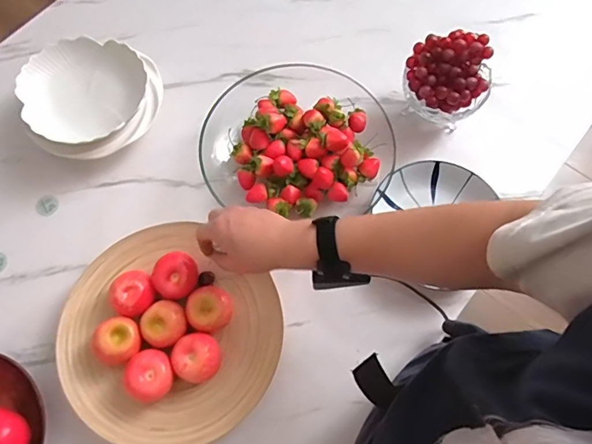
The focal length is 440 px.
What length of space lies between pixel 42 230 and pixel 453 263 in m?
0.602

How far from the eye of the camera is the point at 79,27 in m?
0.831

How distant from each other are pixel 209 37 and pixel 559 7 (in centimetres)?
70.6

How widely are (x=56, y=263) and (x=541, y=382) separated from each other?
0.654 m

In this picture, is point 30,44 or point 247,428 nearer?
point 247,428

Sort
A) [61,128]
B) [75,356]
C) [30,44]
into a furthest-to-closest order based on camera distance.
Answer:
[30,44] > [61,128] > [75,356]

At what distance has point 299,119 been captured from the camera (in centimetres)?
67.7

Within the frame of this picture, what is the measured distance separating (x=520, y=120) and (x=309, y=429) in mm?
898

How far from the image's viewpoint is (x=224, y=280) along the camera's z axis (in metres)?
0.636

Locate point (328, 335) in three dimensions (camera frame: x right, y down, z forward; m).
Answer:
(0.045, 0.161, 0.630)

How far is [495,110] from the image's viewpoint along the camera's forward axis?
1085 mm

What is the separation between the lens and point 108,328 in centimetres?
56.8

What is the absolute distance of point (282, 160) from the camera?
2.105ft

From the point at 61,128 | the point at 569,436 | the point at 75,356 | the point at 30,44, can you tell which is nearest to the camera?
the point at 569,436

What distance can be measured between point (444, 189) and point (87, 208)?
1.843 feet

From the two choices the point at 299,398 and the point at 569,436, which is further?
the point at 299,398

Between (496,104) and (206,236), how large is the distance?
856 millimetres

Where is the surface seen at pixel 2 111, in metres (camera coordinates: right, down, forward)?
(-0.507, -0.192, 0.767)

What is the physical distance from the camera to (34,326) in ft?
2.084

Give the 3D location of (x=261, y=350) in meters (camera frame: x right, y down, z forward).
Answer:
(-0.046, 0.172, 0.592)

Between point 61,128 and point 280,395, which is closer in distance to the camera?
point 280,395

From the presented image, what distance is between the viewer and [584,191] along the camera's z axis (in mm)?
360

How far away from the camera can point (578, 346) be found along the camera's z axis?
0.776 feet
